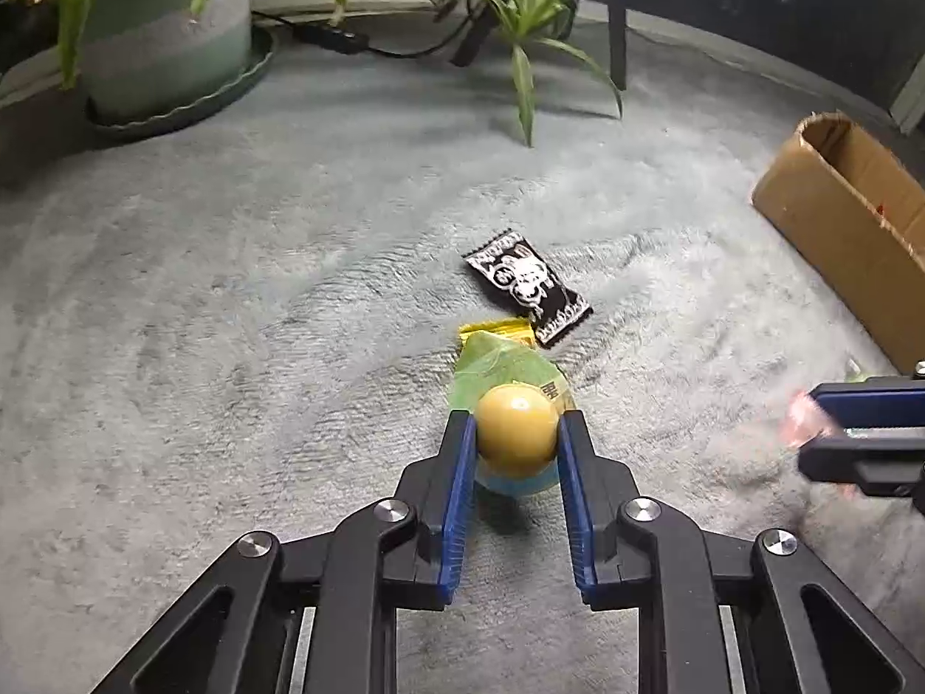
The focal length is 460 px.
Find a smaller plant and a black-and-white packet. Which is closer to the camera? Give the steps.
Smaller plant: pixel (533, 1), depth: about 22.4 cm
Black-and-white packet: pixel (529, 286), depth: about 17.6 cm
Compare the depths: 17.6 < 22.4
Closer: black-and-white packet
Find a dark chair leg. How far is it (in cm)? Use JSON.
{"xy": [618, 42], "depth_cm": 29.3}
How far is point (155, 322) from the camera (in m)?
0.138
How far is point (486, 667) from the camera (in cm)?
10.3
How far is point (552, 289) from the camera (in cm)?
17.9
